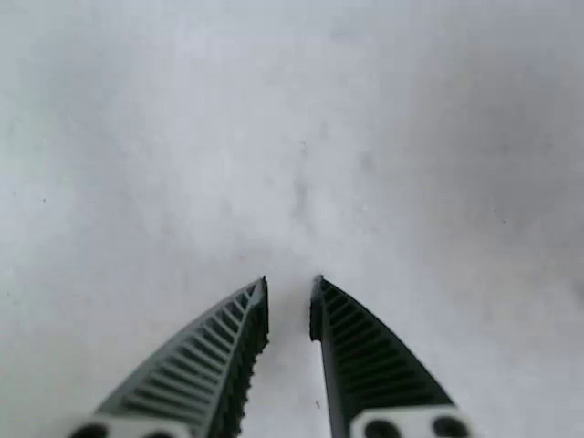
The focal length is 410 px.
By my estimate, point column 476, row 332 is 14 cm from the camera.
From where the picture was taken, point column 73, row 192 is about 17 cm away.
Taking depth into account, point column 476, row 332 and point column 277, row 240 are 8 cm apart.
Point column 277, row 240 is at a depth of 16 cm.
The distance from the camera to point column 334, row 260 comes out to 15 cm.
The photo places point column 562, row 145 at a depth of 15 cm.
From where the picture was taken, point column 264, row 120 is about 16 cm away.
The camera is separated from point column 402, row 325 by 15 cm.
